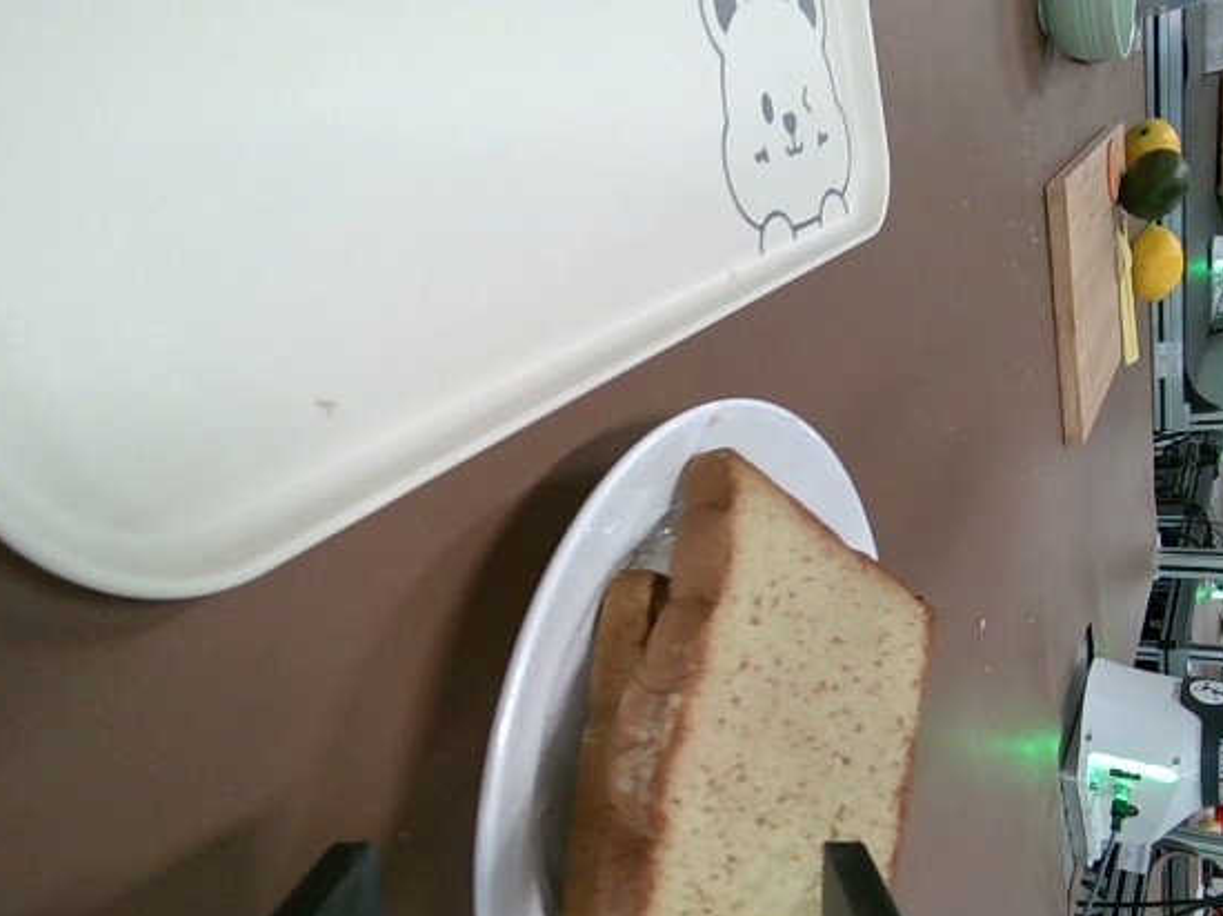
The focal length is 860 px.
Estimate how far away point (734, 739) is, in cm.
22.2
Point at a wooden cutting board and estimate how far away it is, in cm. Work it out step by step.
Location: (1079, 194)
Edges: (1082, 443), (1085, 148)
Apparent size = sqrt((1085 - 1082)^2 + (443 - 148)^2) = 295 px
True size: about 27.2 cm
Depth = focal length * true size / apparent size = 860 * 27.2 / 295 = 79.3 cm
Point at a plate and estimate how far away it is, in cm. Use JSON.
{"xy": [525, 790], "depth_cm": 20.3}
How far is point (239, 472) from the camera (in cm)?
16.5
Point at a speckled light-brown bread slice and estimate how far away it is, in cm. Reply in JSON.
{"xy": [768, 717], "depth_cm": 23.1}
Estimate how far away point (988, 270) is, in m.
0.581
